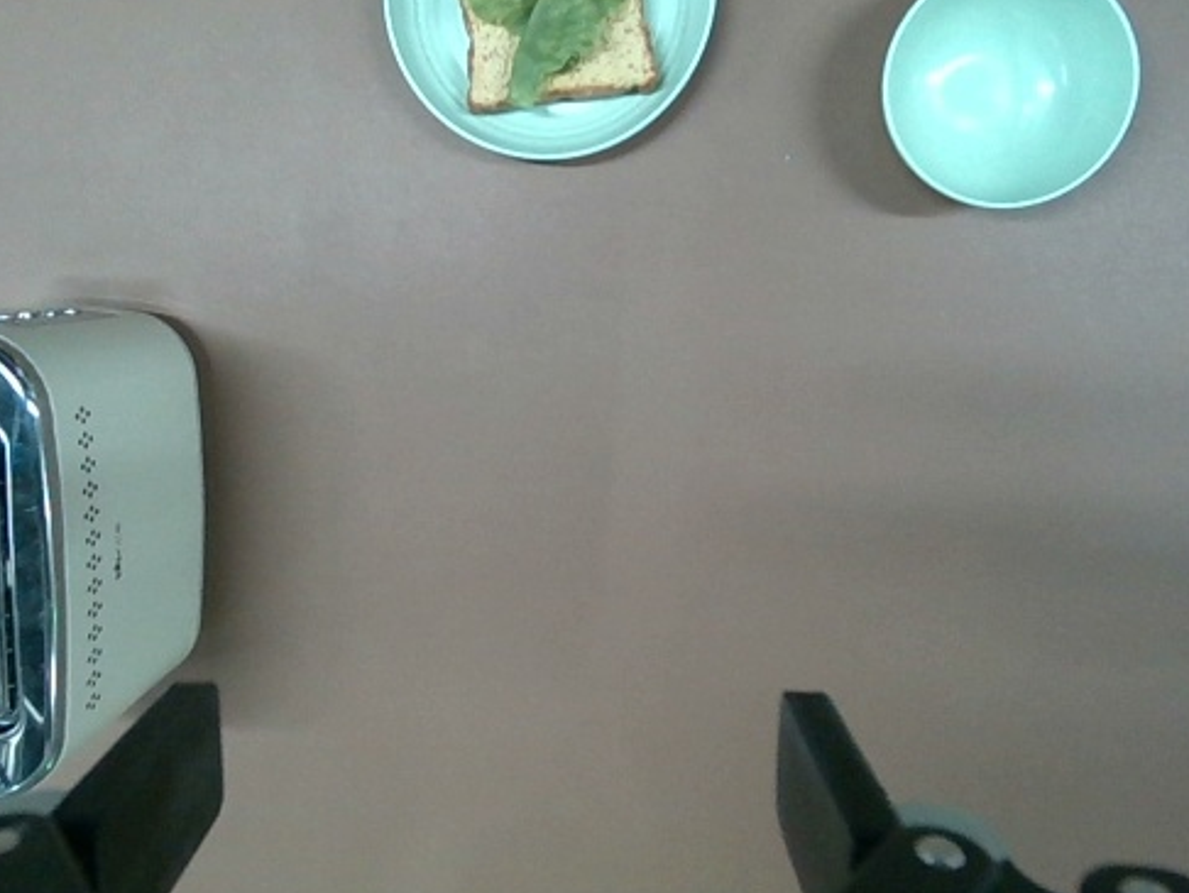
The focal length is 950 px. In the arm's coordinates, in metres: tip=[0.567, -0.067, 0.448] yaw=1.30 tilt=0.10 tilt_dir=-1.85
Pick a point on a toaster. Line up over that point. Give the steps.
Toaster: pixel (28, 434)
Going straight down, the gripper lands at: (613, 419)
Offset right in the image ≈ -0.278 m
Offset up in the image ≈ 0.016 m
Image right, in the arm's axes = (cos(yaw), sin(yaw)) = (cos(1.30), sin(1.30)) = (0.267, 0.964)
Image up, in the arm's axes = (-sin(yaw), cos(yaw)) = (-0.964, 0.267)
Move = offset right * image right + offset up * image up = -0.278 * (0.267, 0.964) + 0.016 * (-0.964, 0.267) = (-0.090, -0.264) m
Goal = tip + move = (0.567, -0.067) + (-0.090, -0.264) = (0.477, -0.331) m
Distance to move = sqrt((-0.090)^2 + (-0.264)^2) = 0.279 m
Lined up to begin with (within 0.02 m)? 0.279 >= 0.02, so no
